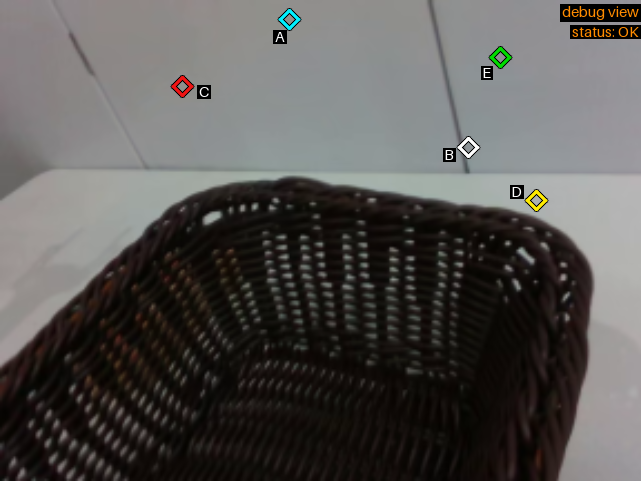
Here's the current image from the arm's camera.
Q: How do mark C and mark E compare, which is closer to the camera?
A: mark E
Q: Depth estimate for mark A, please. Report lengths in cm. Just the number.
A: 41.2
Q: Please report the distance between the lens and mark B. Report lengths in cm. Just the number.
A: 42.3
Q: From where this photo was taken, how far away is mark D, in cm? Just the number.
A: 39.3
